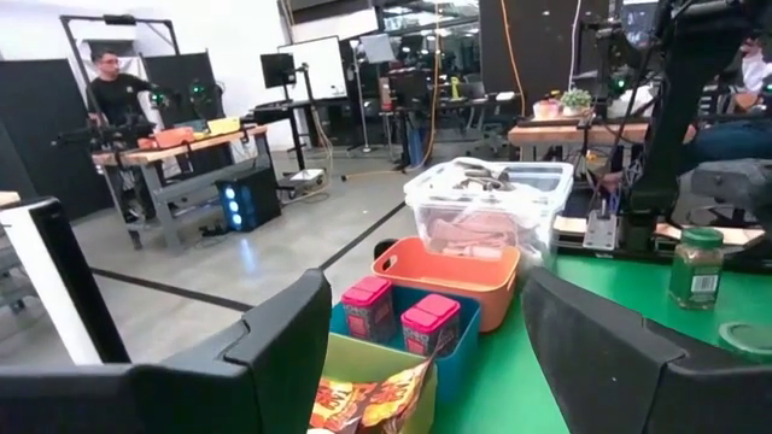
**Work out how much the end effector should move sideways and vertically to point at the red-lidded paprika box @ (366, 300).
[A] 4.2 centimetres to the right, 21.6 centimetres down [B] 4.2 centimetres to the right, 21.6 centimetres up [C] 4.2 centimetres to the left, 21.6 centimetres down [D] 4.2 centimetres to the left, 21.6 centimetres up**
[C]

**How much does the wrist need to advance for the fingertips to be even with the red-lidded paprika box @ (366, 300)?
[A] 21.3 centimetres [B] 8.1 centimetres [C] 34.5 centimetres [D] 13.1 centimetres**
[C]

